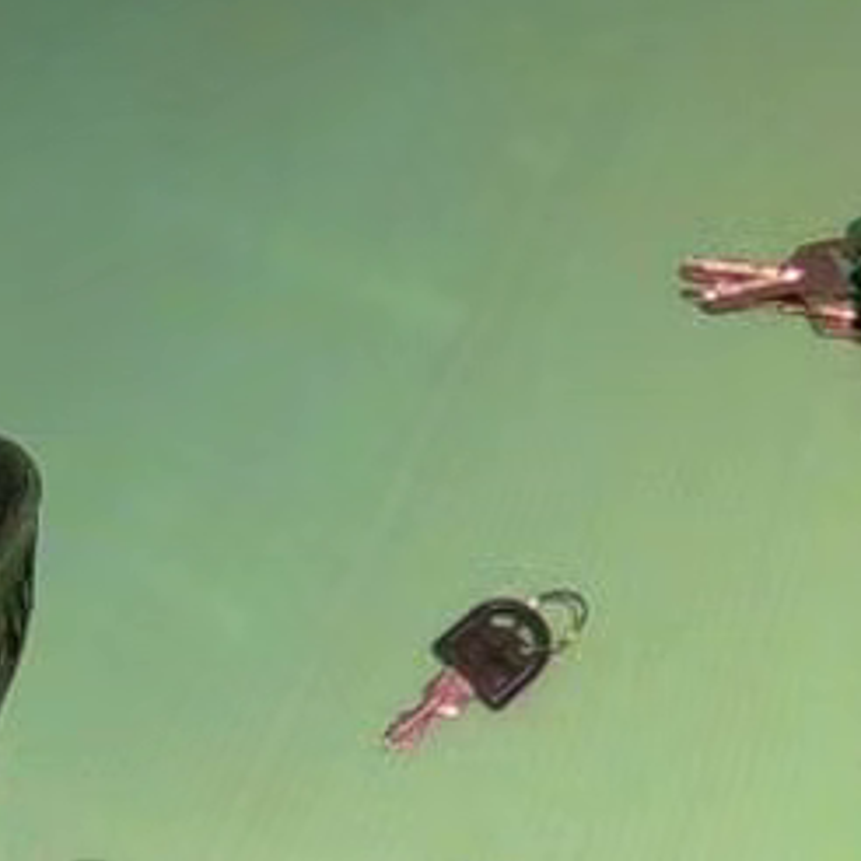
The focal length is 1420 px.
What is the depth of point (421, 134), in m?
0.402
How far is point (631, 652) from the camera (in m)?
0.302
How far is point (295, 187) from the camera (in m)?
0.390
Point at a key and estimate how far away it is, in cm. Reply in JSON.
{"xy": [502, 645], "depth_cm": 30.0}
